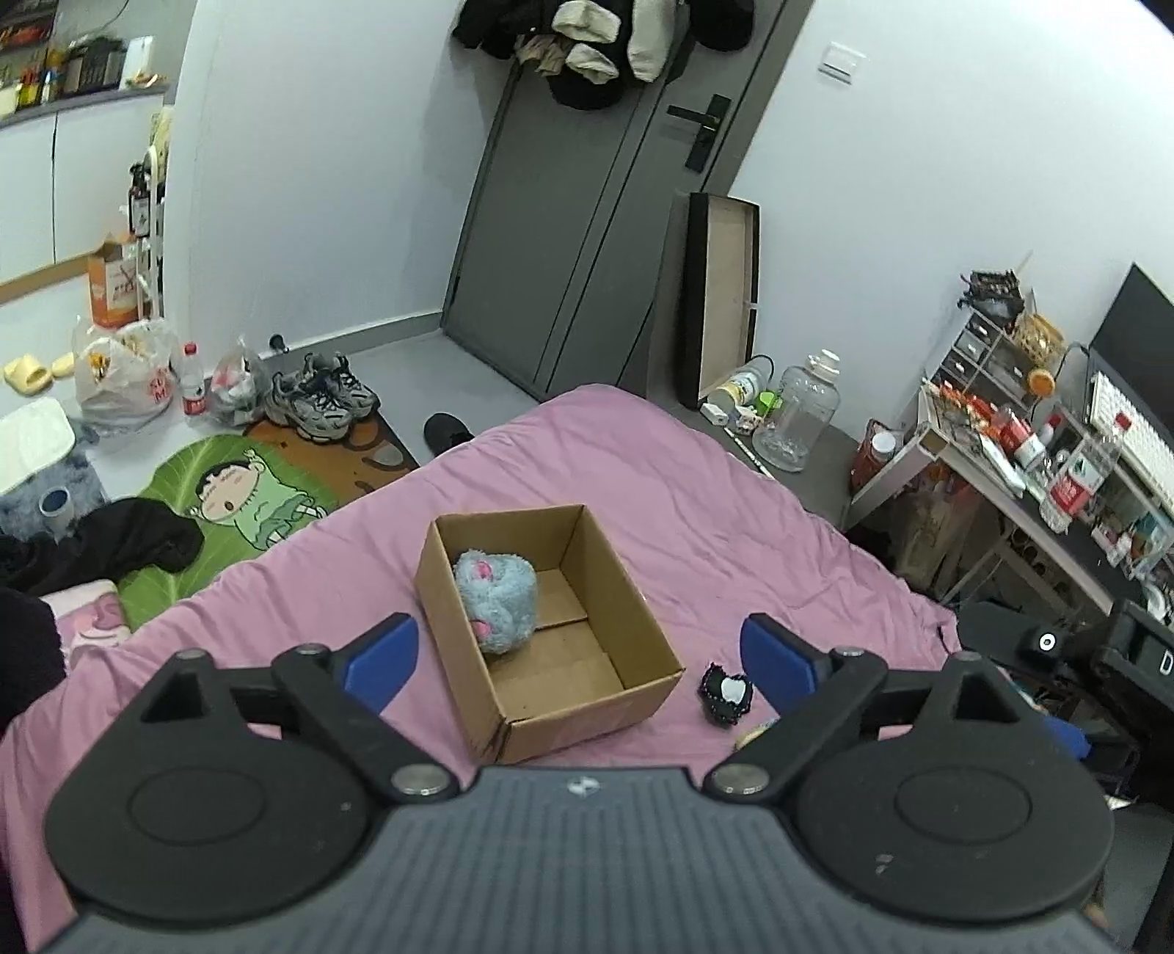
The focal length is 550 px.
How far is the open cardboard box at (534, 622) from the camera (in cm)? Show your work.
Real size ≈ 17.9 cm
Opposite edges: (438, 655), (637, 589)
Size in pixels = √((637 − 438)² + (655 − 589)²) = 210 px
Distance from the camera = focal length × real size ÷ size in pixels = 550 × 17.9 ÷ 210 = 46.9 cm
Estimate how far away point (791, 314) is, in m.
1.17
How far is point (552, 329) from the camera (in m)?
1.58
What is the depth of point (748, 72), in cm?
96.0
